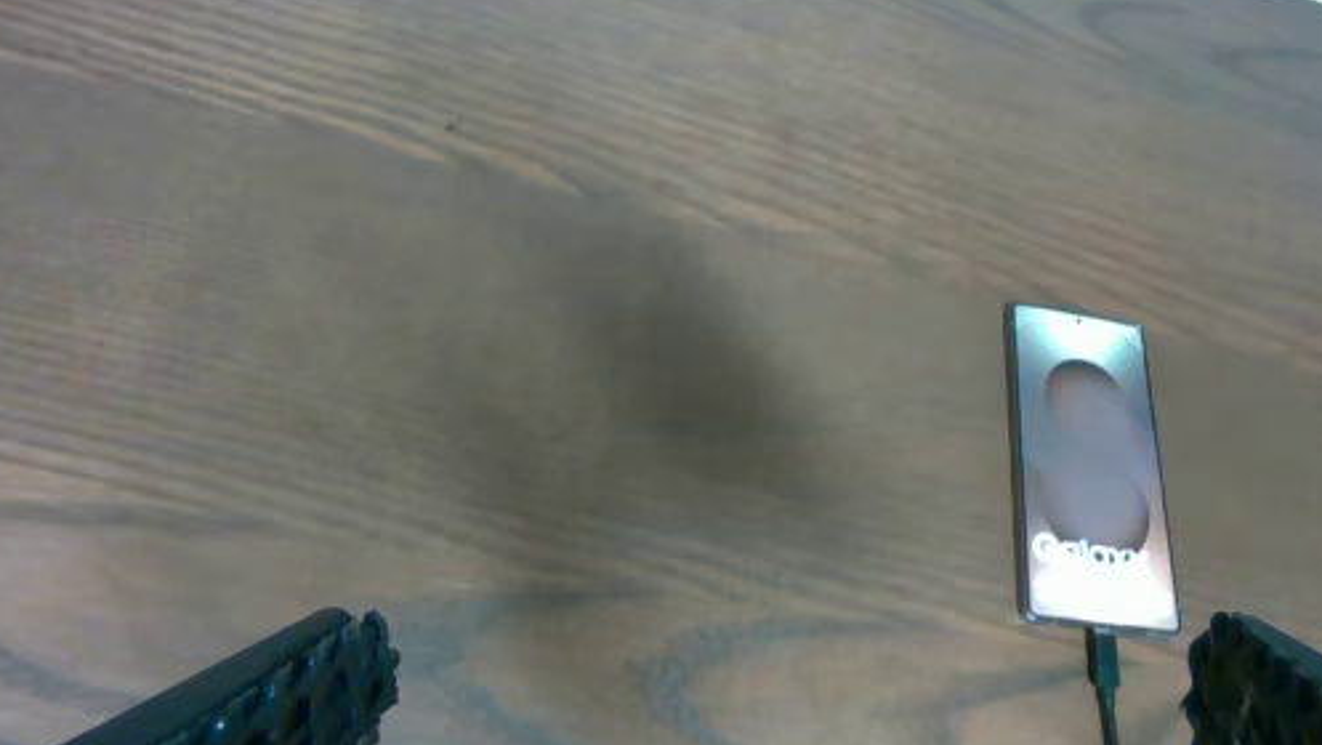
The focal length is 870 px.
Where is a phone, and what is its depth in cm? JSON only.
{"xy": [1094, 557], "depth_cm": 39.8}
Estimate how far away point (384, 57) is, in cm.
42.8
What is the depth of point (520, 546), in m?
0.34
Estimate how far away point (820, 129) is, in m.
0.48
